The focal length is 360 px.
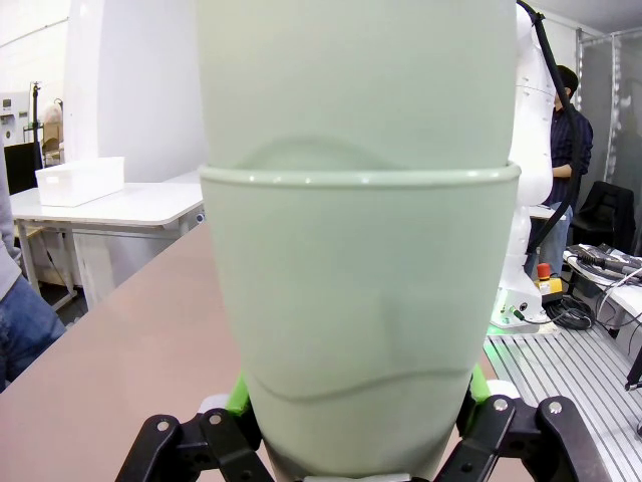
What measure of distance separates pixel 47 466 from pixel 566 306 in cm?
110.3

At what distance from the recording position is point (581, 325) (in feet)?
2.49

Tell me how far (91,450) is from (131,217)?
2.956 feet

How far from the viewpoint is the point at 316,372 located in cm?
7.7

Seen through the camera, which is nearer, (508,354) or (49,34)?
(508,354)

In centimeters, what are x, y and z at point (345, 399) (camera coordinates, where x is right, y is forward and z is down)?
(0.6, 7.9, 3.5)

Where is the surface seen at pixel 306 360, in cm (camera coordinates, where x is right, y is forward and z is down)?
(-0.3, 7.6, 2.5)

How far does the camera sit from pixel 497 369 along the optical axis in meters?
0.63

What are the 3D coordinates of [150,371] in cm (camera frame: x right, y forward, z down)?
(-20.6, 39.0, 14.9)

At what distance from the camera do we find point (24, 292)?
559 millimetres

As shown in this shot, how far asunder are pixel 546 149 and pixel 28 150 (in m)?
2.47

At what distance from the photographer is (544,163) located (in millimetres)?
613

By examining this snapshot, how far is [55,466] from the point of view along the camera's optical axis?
0.748 feet

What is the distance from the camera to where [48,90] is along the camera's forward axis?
255.4cm

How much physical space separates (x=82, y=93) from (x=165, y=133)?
2.690 ft

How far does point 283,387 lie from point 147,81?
98.17 inches

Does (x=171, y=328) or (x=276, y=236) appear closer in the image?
(x=276, y=236)

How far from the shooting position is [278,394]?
0.279 feet

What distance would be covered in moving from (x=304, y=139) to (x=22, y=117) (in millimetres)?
3083

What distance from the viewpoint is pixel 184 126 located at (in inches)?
103.42

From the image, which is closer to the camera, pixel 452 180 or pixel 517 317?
pixel 452 180

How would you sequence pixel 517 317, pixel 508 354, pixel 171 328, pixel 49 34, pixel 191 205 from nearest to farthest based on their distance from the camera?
pixel 171 328
pixel 508 354
pixel 517 317
pixel 191 205
pixel 49 34

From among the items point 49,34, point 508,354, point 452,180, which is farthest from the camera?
point 49,34
